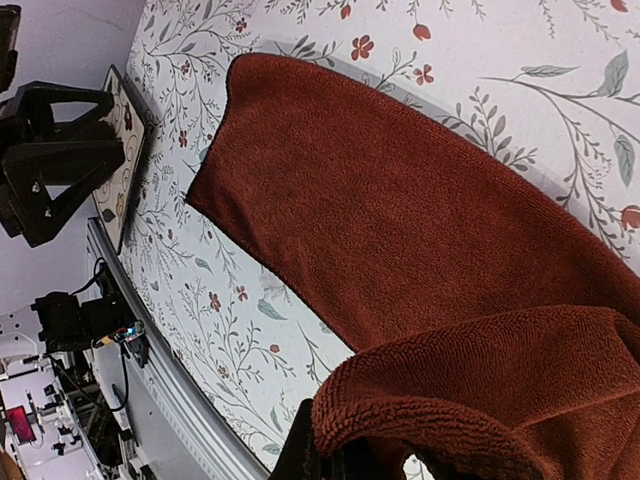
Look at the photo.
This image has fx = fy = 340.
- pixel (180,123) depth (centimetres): 31.2
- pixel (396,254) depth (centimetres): 18.2
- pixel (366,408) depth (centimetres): 6.8
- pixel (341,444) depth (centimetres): 6.6
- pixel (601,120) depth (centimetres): 11.3
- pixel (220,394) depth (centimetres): 33.2
